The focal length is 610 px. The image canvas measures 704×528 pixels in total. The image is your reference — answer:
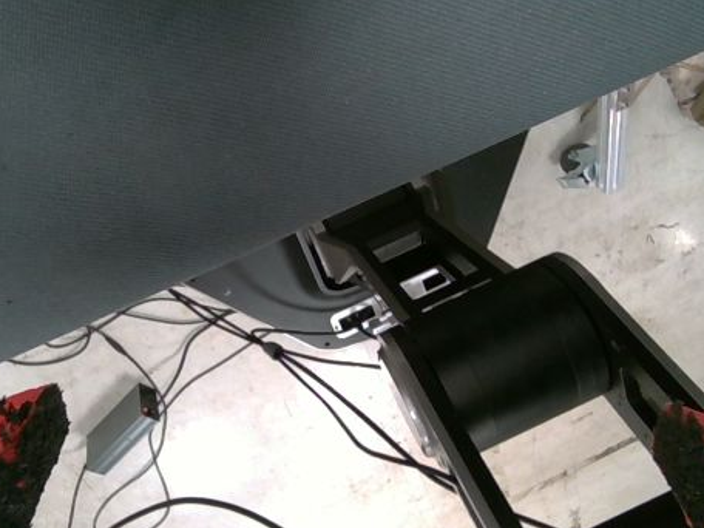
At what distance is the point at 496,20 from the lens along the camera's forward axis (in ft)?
0.53

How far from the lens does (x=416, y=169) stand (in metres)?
0.18

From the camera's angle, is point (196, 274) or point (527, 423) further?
point (527, 423)

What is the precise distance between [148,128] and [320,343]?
902 mm

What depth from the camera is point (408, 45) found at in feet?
0.51

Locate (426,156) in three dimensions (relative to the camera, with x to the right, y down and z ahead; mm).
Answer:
(21, -31, 178)

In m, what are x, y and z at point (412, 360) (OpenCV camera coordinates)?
(0.047, 0.076, 0.478)

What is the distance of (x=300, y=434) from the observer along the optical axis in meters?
1.68

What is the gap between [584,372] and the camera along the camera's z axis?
486mm

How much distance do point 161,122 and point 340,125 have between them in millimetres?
47

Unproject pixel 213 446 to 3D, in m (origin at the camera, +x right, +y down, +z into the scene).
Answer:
(-0.375, 0.496, 1.601)

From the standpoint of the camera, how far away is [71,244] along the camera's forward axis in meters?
0.15

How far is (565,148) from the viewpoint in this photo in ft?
4.71

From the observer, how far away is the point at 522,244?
61.62 inches

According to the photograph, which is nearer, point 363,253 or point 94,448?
point 363,253

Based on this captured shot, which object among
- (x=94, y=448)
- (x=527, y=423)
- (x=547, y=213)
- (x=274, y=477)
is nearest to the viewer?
(x=527, y=423)

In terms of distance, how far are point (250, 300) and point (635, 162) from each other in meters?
1.08

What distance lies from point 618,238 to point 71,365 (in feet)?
4.66

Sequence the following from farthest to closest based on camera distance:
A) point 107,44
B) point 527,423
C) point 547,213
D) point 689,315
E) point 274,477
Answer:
1. point 689,315
2. point 274,477
3. point 547,213
4. point 527,423
5. point 107,44

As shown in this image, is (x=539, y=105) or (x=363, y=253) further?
(x=363, y=253)

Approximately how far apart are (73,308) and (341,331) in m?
0.86

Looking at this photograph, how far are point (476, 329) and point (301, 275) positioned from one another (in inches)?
19.06

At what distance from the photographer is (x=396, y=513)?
6.753 feet
